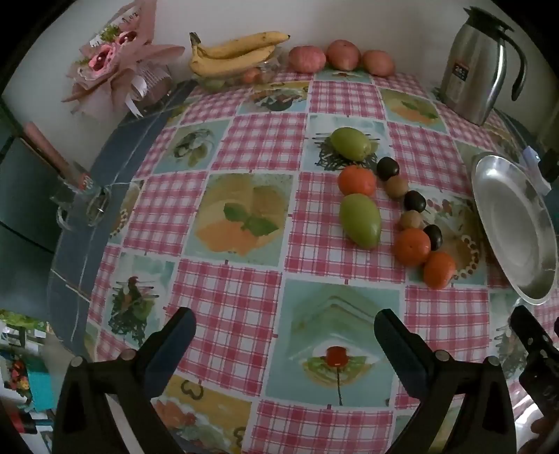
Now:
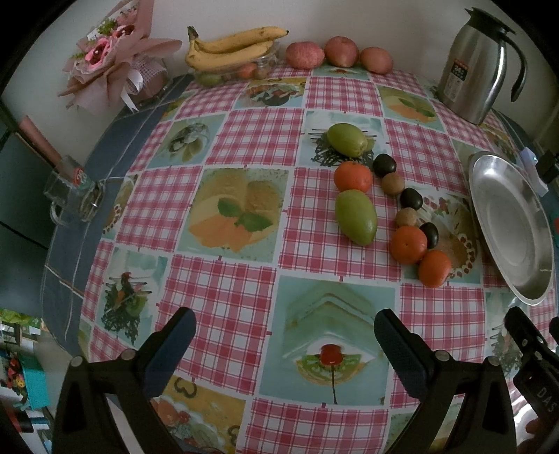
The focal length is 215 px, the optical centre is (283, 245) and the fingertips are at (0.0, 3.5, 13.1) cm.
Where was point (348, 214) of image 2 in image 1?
[353, 218]
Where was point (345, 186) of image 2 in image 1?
[349, 190]
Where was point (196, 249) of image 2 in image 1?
[203, 253]
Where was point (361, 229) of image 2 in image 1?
[365, 232]
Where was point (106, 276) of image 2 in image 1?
[112, 280]
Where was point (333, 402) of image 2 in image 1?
[339, 403]
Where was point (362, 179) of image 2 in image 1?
[366, 182]
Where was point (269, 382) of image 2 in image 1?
[275, 384]
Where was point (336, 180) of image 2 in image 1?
[340, 184]
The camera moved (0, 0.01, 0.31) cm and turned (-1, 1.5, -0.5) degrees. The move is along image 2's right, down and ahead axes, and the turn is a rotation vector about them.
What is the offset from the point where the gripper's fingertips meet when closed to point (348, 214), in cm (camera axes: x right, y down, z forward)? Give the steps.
Match in image 1: (353, 218)
Lens distortion: small
Without the rotation = (353, 218) rotated by (1, -1.5, 0.5) degrees = (347, 215)
Disparity in x = 347 - 348 = -1 px, too small to triangulate
Depth ≈ 18.2 cm
Right of the camera ≈ 5.8 cm
Down from the camera ≈ -2.7 cm
Offset = (right, down, depth) - fingertips = (5.8, -2.7, 18.2) - (0.0, 3.5, 13.1) = (5.8, -6.2, 5.1) cm
Between the fingers? no
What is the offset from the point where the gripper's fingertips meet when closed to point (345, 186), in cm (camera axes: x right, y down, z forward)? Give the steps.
Match in image 1: (349, 190)
Lens distortion: small
Without the rotation = (349, 190) rotated by (1, -1.5, 0.5) degrees = (344, 187)
Disparity in x = 344 - 345 = -1 px, too small to triangulate
Depth ≈ 19.8 cm
Right of the camera ≈ 6.1 cm
Down from the camera ≈ -5.8 cm
Offset = (right, down, depth) - fingertips = (6.1, -5.8, 19.8) - (0.0, 3.5, 13.1) = (6.1, -9.3, 6.7) cm
Between the fingers? no
